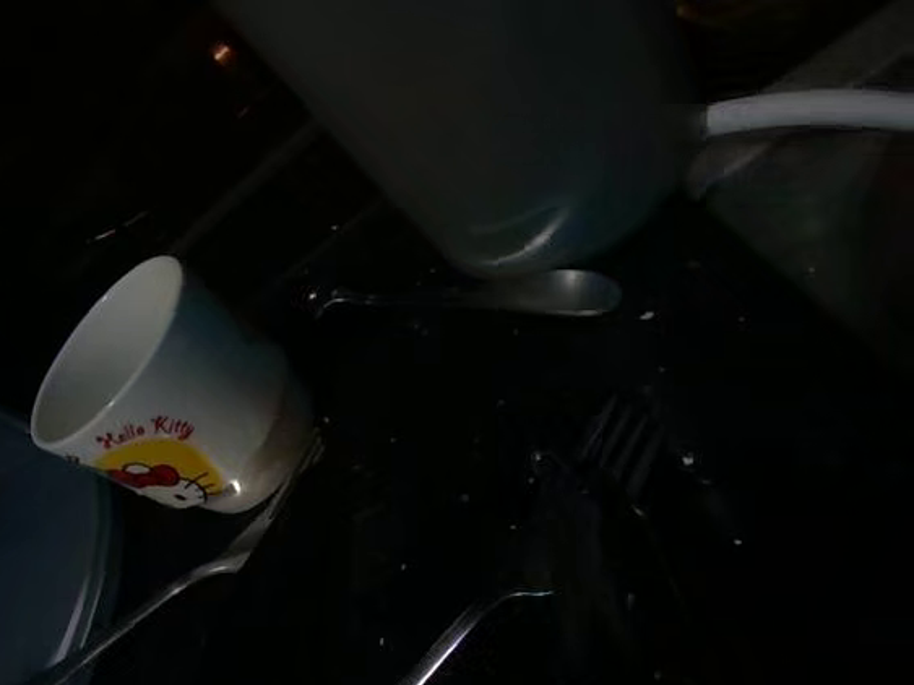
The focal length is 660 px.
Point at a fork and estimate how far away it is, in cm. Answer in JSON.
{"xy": [444, 658], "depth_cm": 17.1}
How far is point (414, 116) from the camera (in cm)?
18.6
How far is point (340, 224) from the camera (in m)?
0.334
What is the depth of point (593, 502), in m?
0.088
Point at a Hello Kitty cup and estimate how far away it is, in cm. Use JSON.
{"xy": [166, 390], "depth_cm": 22.5}
